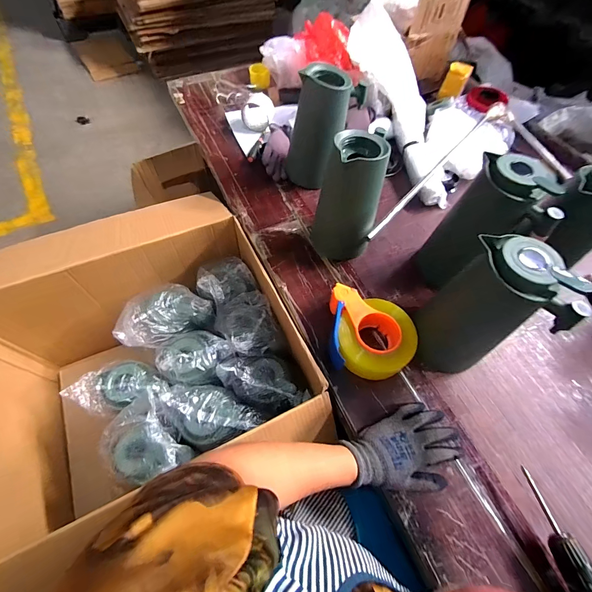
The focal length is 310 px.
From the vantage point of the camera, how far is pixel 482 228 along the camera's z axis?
0.56 meters

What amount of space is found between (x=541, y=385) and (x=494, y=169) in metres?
0.39

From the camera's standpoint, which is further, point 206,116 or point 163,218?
point 206,116

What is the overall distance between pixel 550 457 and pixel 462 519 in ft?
0.60

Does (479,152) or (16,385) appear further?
(479,152)

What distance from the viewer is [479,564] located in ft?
1.41

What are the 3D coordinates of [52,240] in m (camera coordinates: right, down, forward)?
(-0.564, -0.127, 0.718)

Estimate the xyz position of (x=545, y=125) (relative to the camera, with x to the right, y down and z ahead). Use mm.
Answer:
(973, -667, 1212)

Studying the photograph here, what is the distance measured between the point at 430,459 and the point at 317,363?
0.22 meters

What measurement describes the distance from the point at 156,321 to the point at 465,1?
127.3 centimetres

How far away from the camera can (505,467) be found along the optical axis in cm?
49.2

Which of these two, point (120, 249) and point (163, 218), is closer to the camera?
point (120, 249)

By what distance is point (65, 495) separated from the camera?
720 millimetres

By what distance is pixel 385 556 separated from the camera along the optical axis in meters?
0.49

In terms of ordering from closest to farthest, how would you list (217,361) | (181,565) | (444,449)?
(181,565), (444,449), (217,361)

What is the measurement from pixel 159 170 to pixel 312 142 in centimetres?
100.0

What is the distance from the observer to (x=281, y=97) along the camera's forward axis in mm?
1049

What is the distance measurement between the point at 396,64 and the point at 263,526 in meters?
1.11

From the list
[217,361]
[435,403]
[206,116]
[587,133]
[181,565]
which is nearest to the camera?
[181,565]

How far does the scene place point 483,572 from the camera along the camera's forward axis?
426 mm

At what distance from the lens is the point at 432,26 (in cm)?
96.4

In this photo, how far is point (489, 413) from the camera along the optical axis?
1.754ft

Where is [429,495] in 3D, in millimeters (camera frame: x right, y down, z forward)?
(200, 298, 465)
